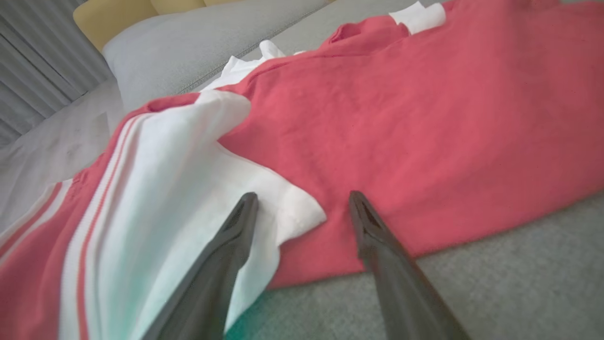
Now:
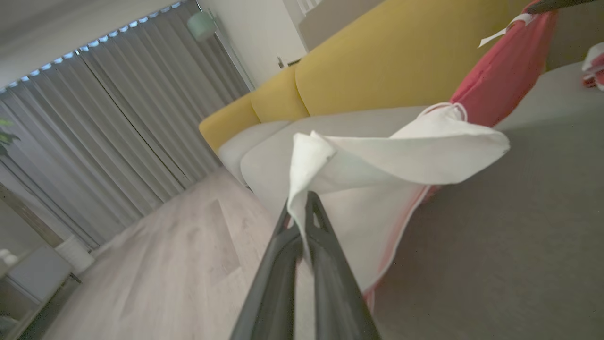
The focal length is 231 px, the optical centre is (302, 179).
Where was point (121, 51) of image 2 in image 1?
out of view
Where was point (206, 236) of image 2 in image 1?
[88, 153]
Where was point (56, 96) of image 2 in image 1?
out of view
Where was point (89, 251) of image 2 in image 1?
out of view
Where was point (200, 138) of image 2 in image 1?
[82, 34]
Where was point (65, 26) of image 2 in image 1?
out of view
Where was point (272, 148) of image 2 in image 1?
[141, 41]
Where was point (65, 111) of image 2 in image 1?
out of view
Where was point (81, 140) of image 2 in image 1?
out of view
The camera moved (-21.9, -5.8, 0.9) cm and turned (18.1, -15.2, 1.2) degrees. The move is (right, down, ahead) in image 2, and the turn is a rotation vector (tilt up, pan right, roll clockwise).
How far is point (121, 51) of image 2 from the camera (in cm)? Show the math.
Match in image 1: out of view, so can't triangulate
Estimated depth ≈ 268.1 cm
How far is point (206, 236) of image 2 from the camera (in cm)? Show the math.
Match in image 1: (88, 153)
Lens distortion: too large to triangulate
Estimated depth ≈ 152.7 cm
